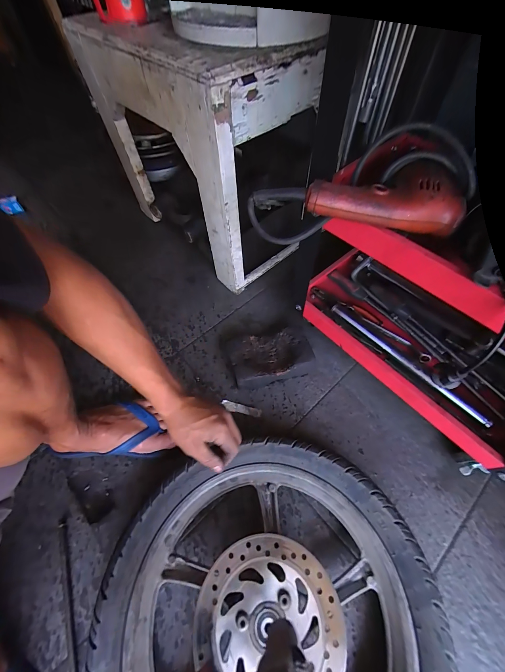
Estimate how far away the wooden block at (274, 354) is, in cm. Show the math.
Edge pixels: (229, 366), (310, 345)
Physical size parallel to the image plane ≈ 18.3 cm
Size in the image = sqrt((310 - 229)^2 + (366 - 345)^2) = 84 px
Focal length ≈ 270 px
Depth = focal length * physical size / size in the image = 270 * 18.3 / 84 = 58.8 cm
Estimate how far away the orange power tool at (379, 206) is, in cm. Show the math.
Edge pixels: (307, 189), (466, 208)
Physical size parallel to the image plane ≈ 19.8 cm
Size in the image = sqrt((466 - 307)^2 + (208 - 189)^2) = 160 px
Depth = focal length * physical size / size in the image = 270 * 19.8 / 160 = 33.4 cm
